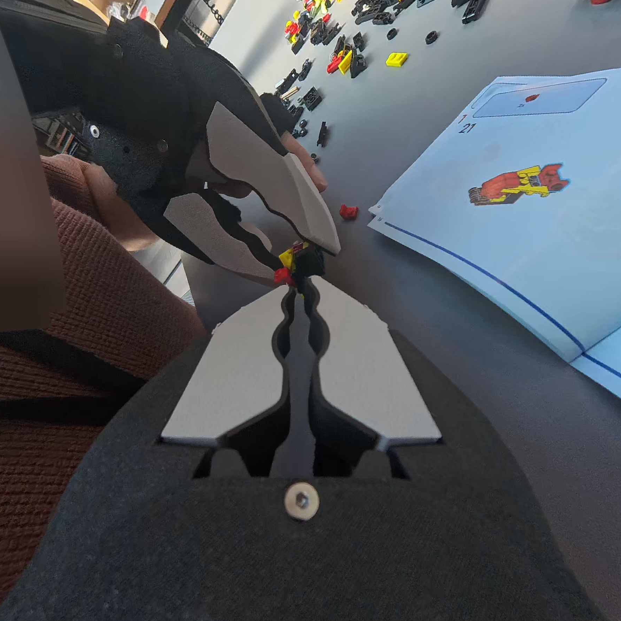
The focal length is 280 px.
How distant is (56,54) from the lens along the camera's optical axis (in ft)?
0.359

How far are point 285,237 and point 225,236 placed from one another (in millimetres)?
94

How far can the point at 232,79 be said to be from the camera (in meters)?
0.125

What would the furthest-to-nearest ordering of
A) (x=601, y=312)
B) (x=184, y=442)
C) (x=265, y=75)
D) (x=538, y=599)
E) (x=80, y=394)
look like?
(x=265, y=75) → (x=80, y=394) → (x=601, y=312) → (x=184, y=442) → (x=538, y=599)

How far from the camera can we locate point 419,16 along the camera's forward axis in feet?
0.735

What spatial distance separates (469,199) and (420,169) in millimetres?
51

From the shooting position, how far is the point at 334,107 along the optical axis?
257 mm

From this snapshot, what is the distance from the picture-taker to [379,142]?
20.9 cm

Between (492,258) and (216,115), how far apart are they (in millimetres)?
141

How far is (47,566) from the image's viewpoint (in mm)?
44

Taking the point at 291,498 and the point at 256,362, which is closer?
the point at 291,498

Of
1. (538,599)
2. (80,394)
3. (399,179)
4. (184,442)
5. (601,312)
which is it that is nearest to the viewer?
(538,599)

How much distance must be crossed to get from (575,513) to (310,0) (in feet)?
1.708

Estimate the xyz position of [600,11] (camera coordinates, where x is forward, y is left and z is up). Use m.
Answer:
(0.145, -0.145, 0.151)

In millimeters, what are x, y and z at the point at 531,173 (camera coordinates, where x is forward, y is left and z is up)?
(122, -93, 58)

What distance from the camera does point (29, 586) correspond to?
0.042 m

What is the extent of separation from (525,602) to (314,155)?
0.278 meters

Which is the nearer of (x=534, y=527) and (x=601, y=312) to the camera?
(x=534, y=527)

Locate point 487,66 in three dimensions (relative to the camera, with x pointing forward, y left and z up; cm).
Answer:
(17.4, -10.8, 14.9)

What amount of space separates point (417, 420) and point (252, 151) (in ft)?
0.442

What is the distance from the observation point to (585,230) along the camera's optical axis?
10.5 centimetres

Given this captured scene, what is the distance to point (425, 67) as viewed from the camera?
0.673 feet
